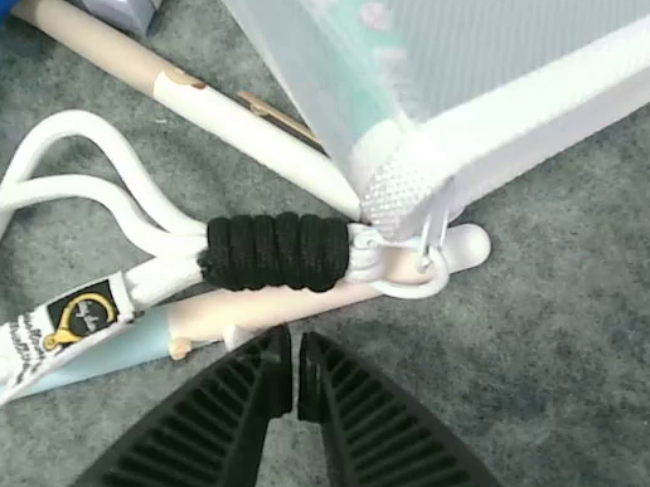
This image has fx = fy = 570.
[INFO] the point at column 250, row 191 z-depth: 15 cm.
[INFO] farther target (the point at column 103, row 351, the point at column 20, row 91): The point at column 20, row 91.
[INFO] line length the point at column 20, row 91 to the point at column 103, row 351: 8 cm.
